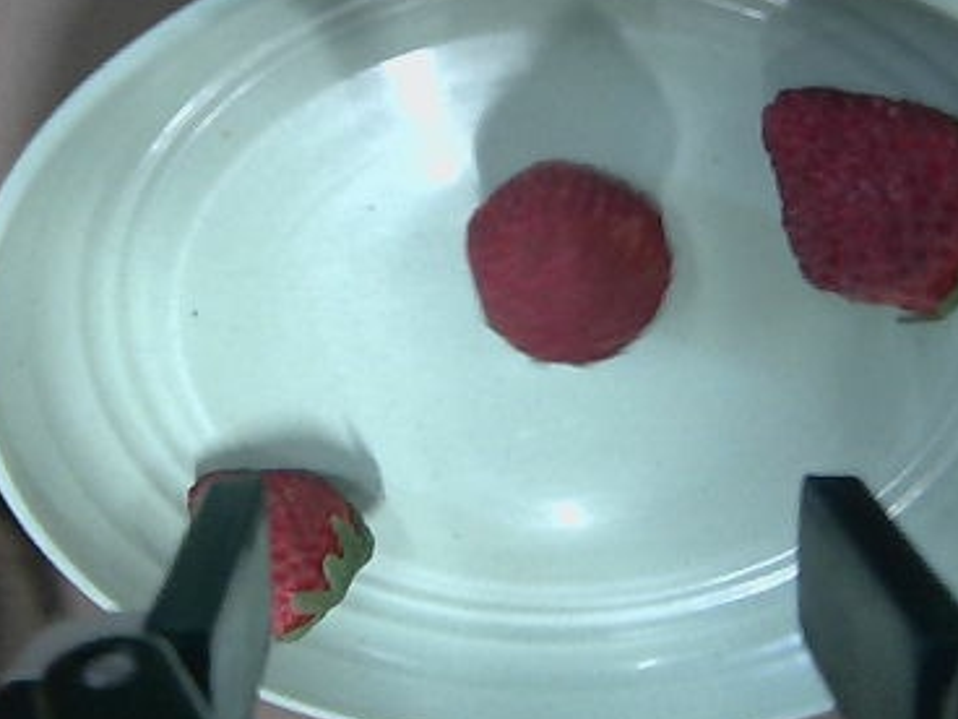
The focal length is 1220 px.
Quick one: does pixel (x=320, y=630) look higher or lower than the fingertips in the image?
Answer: Lower
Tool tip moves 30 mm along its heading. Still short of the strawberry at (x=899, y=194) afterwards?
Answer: no
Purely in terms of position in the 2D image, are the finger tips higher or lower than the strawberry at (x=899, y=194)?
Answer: Lower
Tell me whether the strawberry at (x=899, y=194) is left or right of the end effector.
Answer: Right!
